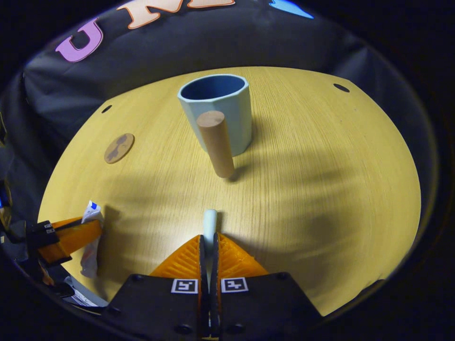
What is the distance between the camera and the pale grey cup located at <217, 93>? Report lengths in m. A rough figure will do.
about 0.18 m
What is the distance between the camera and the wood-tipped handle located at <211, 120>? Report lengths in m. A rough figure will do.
about 0.11 m
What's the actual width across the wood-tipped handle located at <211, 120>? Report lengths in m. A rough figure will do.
about 0.02 m
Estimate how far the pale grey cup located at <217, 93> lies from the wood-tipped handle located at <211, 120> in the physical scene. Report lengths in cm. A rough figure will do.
about 11 cm
